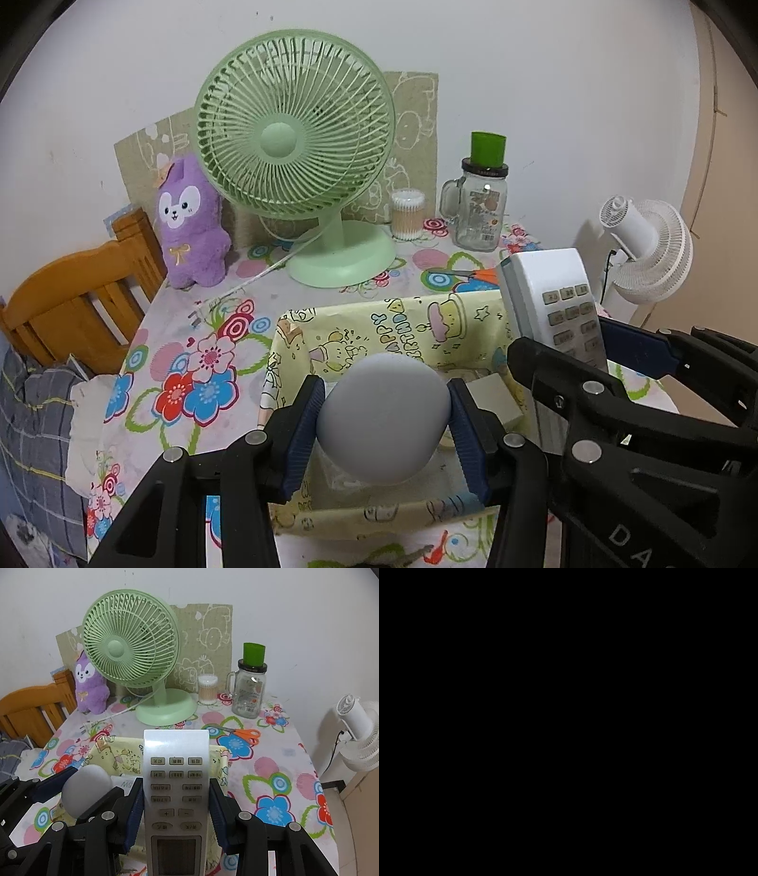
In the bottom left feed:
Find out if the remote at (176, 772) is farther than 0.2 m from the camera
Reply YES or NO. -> NO
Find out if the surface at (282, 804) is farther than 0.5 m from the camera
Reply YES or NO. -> NO
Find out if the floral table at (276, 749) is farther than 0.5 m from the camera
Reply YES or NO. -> NO
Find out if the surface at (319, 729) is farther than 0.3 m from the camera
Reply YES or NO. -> YES
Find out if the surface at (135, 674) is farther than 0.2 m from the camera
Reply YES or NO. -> YES
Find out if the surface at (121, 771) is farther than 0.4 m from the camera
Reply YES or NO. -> NO
